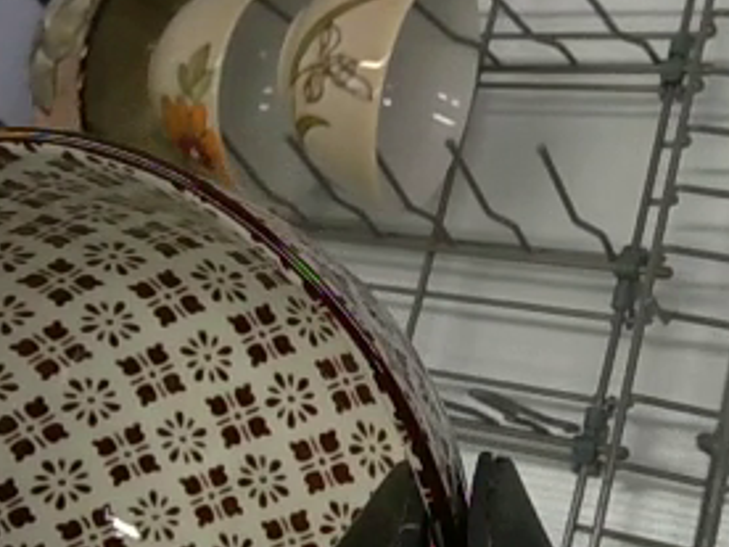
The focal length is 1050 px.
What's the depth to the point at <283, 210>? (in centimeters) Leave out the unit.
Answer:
57.2
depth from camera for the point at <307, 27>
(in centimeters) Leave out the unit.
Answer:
46.1
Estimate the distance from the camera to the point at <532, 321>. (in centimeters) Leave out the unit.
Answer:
50.1
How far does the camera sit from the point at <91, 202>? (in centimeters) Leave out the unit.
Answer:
15.8
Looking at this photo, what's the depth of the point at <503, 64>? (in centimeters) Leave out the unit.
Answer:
54.5
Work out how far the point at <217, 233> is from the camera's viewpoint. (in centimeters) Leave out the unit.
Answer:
16.4
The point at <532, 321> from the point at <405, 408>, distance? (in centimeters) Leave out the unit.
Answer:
38.0
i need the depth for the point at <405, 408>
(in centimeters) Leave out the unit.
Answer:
12.9
